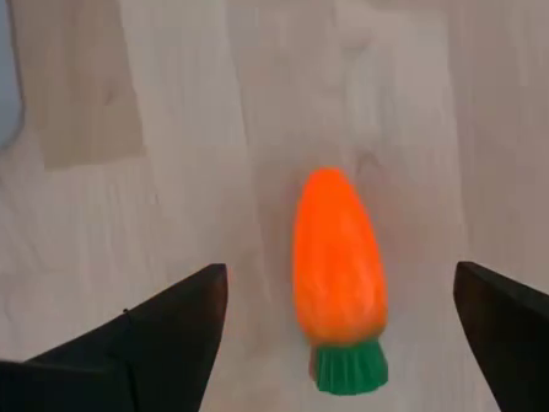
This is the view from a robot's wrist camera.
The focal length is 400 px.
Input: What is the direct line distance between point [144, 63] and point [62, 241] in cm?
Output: approx. 9.5 cm
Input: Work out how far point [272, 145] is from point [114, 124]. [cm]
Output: approx. 7.6 cm
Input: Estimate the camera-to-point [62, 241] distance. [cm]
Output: approx. 20.0 cm
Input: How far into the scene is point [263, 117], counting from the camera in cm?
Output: approx. 18.7 cm
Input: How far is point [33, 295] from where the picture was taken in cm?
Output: approx. 20.3 cm
